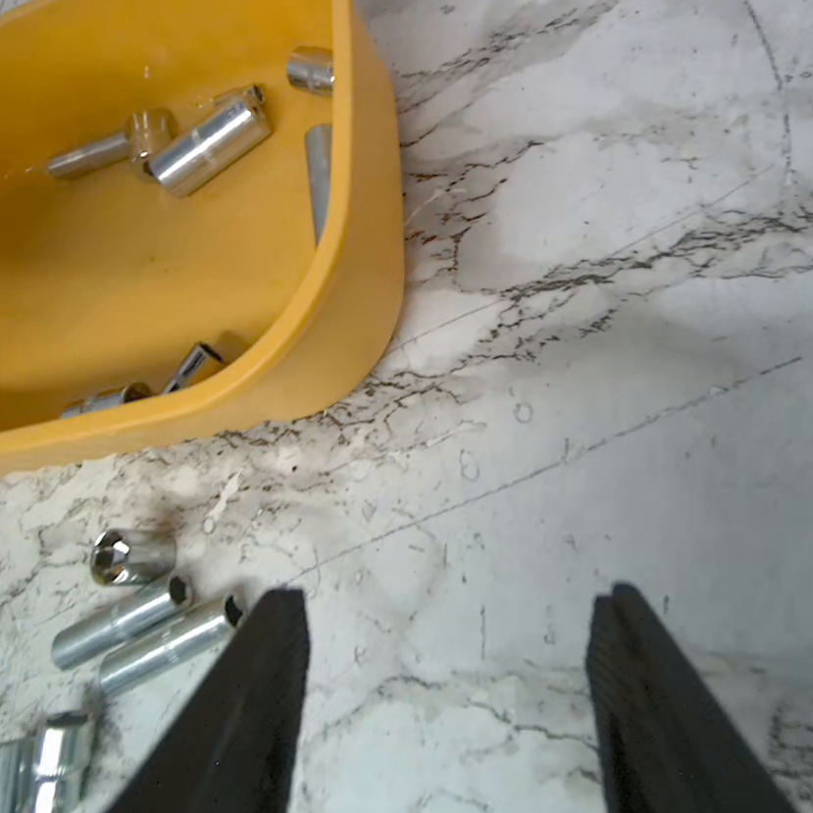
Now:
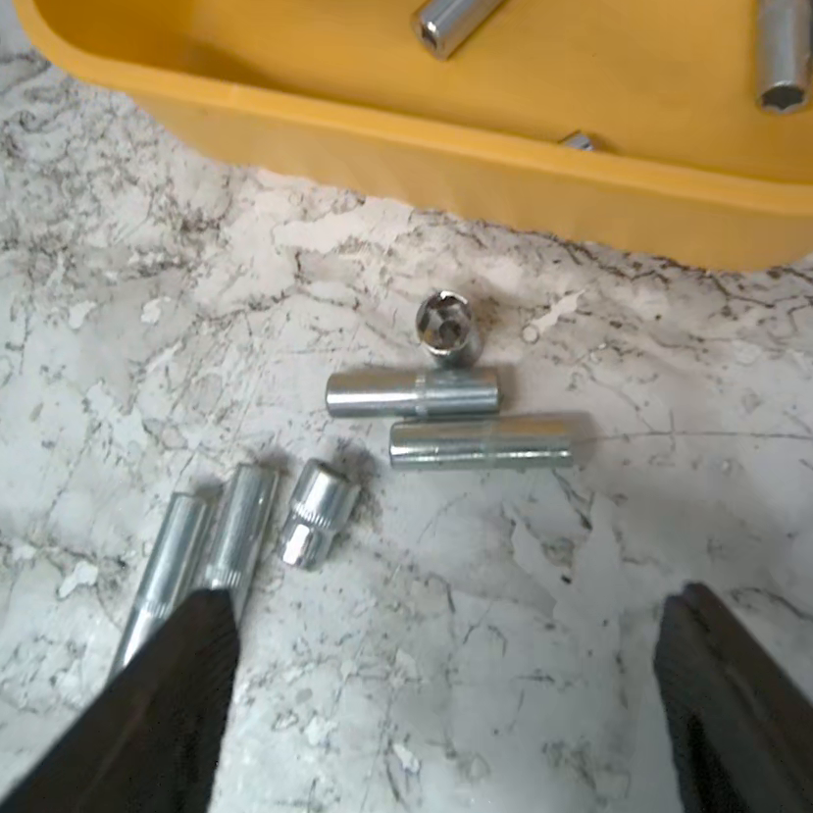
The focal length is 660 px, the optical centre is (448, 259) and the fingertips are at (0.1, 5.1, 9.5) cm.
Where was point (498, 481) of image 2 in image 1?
[200, 667]
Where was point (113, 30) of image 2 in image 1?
out of view
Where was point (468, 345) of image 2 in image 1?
[152, 562]
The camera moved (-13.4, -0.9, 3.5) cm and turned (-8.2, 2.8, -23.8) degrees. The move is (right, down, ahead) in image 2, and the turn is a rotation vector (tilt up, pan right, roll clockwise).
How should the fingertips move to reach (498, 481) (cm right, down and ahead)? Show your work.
Same point in image 1: (200, 667)
Lens distortion: small
Corrected for the turn = (200, 667) rotated by (8.2, -2.8, 23.8) degrees = (59, 425)
Shift in x = 59 - 498 = -439 px
Pixels from centre = 59 - 448 = -389 px
Depth = (focal length * move right - pixels from centre * move ahead) / shift = (660 * (-13.4) - (-389) * 3.5) / (-439) = (-8844 - (-1361.5)) / (-439) = -7482.5 / (-439) = 17.0 cm
Right of the camera ~ 1.3 cm
Down from the camera ~ 5.4 cm
From the fingertips = (right, down, depth) - fingertips = (1.3, 5.4, 17.0) - (0.1, 5.1, 9.5) = (1.2, 0.3, 7.5) cm
If I closed now, would that point be between the fingertips? no
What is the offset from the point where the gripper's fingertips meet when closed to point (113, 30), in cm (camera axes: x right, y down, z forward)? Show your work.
Same point in image 1: out of view, so can't triangulate
Depth ~ 20.0 cm
Right of the camera ~ -10.2 cm
Down from the camera ~ -6.4 cm
From the fingertips = (right, down, depth) - fingertips = (-10.2, -6.4, 20.0) - (0.1, 5.1, 9.5) = (-10.3, -11.5, 10.5) cm
If I closed now, would that point be between the fingertips? no
